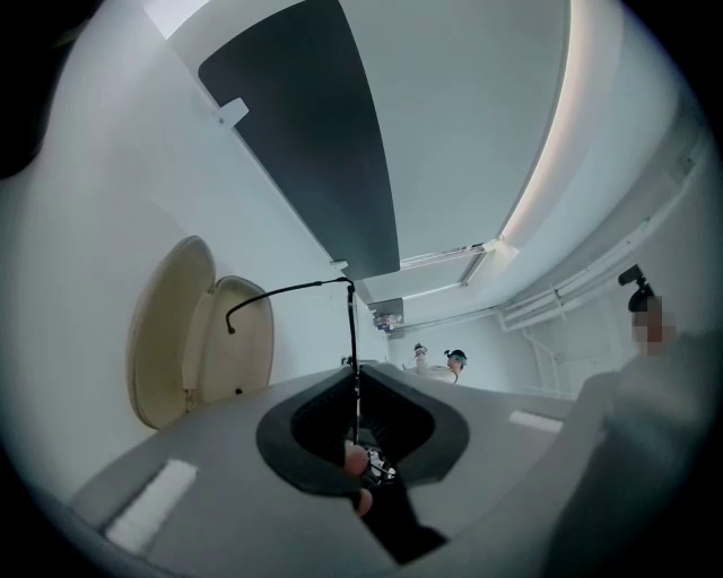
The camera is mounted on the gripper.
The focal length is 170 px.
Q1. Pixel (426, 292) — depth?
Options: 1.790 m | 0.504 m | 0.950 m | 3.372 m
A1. 1.790 m

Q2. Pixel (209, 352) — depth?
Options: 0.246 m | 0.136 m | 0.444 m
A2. 0.136 m

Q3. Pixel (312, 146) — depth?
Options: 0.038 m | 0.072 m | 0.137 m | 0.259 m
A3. 0.259 m

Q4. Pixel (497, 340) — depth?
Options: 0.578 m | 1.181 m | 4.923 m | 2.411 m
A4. 2.411 m

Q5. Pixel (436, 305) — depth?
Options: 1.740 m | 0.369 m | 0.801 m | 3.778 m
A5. 1.740 m

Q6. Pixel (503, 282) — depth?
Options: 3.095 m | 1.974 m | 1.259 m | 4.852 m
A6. 1.259 m

